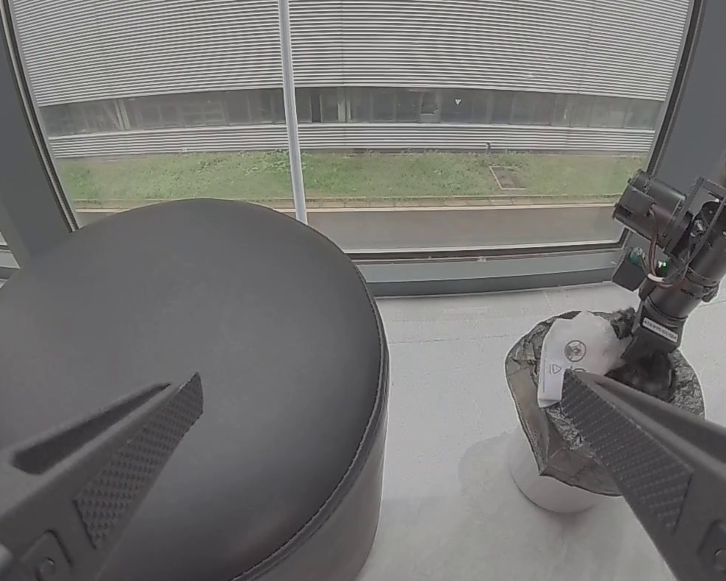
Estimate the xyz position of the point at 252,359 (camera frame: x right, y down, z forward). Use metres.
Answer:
(-0.063, 0.041, 0.220)

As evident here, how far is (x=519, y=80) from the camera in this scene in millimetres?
609

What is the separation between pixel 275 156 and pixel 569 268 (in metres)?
0.719

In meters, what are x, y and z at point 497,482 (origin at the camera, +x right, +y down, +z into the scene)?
(0.207, 0.314, 0.581)

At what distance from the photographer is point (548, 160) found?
2.399 feet

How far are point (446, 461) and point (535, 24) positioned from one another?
2.532 ft

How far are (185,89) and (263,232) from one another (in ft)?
1.707

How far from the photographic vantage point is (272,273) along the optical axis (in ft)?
0.877

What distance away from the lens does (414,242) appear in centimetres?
87.6

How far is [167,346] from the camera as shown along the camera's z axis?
0.221 metres

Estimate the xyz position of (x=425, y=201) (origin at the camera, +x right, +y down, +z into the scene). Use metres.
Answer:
(0.134, -0.187, 0.800)

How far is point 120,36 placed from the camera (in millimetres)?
533

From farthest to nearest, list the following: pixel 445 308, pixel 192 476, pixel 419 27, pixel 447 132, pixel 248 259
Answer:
pixel 445 308 → pixel 447 132 → pixel 419 27 → pixel 248 259 → pixel 192 476

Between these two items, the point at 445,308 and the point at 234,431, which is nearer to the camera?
the point at 234,431

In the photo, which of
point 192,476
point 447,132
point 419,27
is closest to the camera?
point 192,476

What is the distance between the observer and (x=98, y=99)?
24.37 inches

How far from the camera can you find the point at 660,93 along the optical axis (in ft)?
1.994

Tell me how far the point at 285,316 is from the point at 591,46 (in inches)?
29.19

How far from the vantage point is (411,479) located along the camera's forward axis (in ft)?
1.950

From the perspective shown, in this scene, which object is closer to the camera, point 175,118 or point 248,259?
point 248,259

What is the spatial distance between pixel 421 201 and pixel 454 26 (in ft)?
1.208

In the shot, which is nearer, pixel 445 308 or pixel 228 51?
pixel 228 51

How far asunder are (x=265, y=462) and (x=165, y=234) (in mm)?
203
